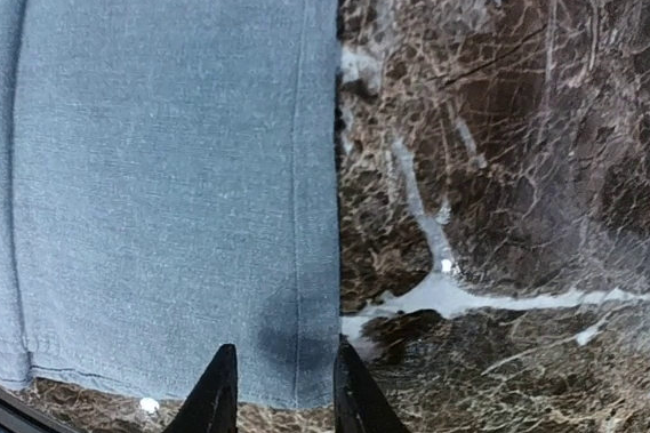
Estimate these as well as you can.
side shift to align with the grey cloth at (x=149, y=207): 3.8 centimeters left
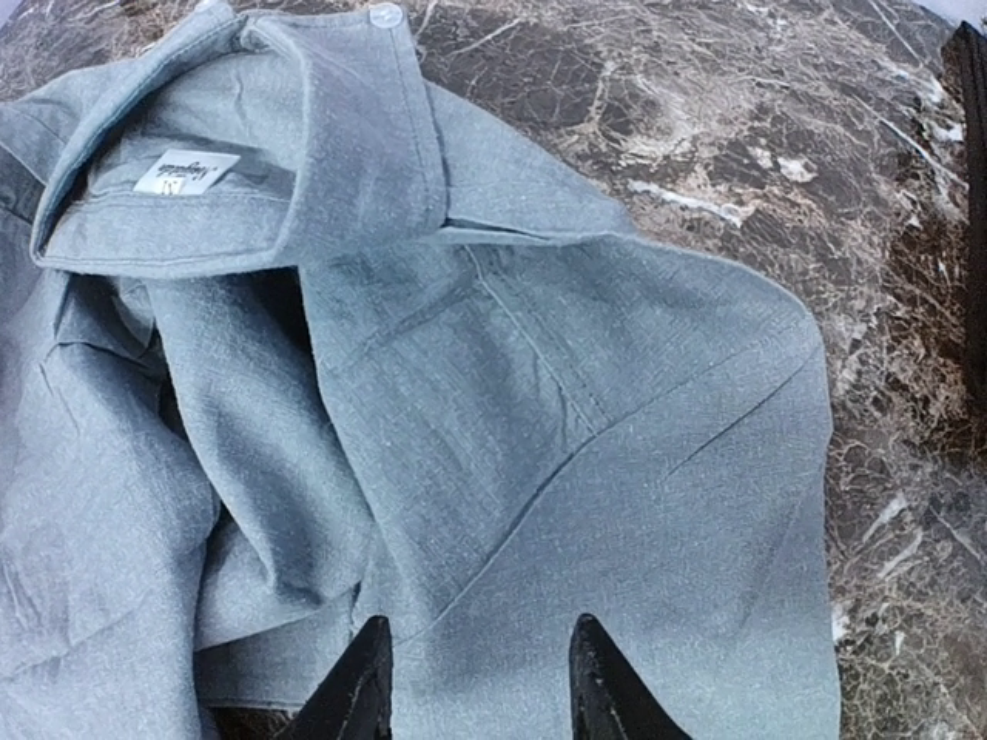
side shift to align with the small white label at (x=182, y=173): 9.7 centimeters left
